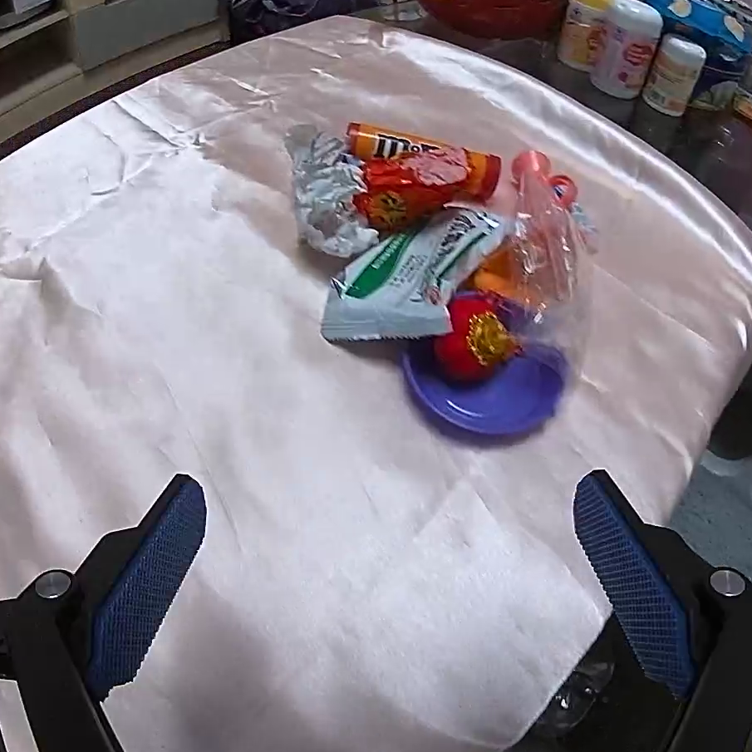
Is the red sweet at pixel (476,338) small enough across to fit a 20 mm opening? no
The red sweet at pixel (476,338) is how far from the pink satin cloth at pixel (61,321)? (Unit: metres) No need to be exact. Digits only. 0.22
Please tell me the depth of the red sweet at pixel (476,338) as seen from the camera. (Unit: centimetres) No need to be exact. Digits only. 22
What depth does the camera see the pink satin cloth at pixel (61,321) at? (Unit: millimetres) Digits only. 243
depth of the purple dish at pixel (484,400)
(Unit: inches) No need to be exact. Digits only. 9
